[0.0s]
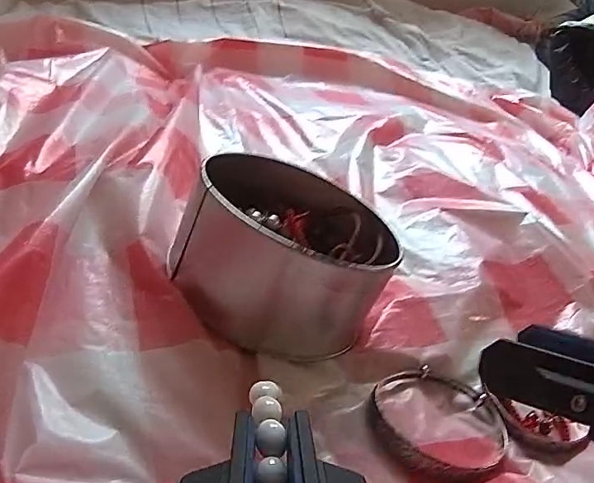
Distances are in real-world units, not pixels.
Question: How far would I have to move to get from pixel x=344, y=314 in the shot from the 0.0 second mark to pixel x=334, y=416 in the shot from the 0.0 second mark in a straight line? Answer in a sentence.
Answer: I'd say 4.2 cm.

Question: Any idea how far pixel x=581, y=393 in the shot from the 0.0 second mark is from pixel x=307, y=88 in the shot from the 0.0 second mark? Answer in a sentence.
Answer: It comes to 46.3 cm.

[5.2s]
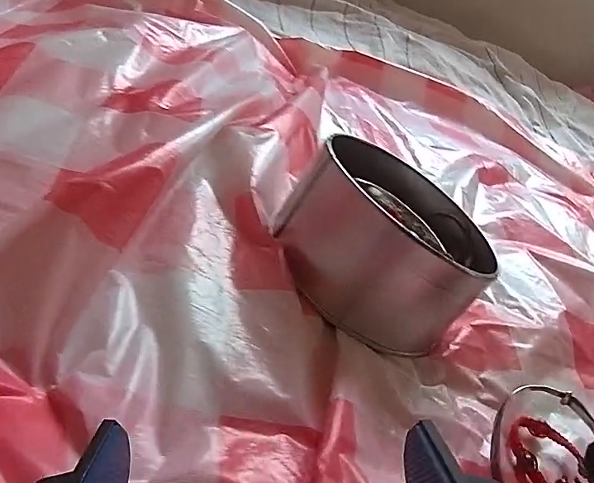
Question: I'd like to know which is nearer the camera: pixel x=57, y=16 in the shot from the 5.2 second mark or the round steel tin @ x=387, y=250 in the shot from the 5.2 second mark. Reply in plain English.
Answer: Going with the round steel tin @ x=387, y=250 in the shot from the 5.2 second mark.

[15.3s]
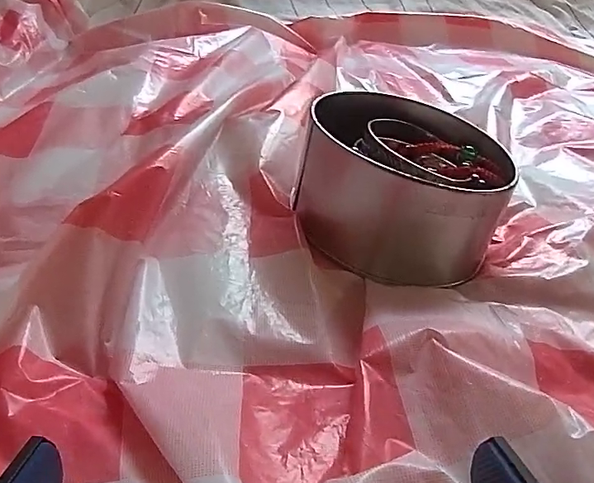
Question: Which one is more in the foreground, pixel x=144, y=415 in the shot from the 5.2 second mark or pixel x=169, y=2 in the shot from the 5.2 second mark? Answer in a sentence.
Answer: I'd say pixel x=144, y=415 in the shot from the 5.2 second mark.

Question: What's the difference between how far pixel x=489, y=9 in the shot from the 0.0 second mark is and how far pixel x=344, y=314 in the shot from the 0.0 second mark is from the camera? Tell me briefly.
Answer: Approximately 95.7 cm.

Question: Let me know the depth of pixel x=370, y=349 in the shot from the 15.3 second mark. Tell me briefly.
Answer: Roughly 15.4 cm from the viewpoint.

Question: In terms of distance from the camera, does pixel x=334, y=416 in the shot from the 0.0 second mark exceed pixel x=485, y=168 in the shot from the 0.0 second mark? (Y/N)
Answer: N

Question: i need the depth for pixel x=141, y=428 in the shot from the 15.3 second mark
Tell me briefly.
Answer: 13.6 cm or so.

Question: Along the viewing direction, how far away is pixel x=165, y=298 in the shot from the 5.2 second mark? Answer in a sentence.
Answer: It's 16.9 cm away.

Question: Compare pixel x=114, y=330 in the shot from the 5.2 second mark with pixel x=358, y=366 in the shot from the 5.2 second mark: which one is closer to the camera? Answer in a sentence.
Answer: It's pixel x=114, y=330 in the shot from the 5.2 second mark.

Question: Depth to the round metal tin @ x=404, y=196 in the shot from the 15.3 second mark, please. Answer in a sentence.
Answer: It's roughly 19.1 cm from the lens.

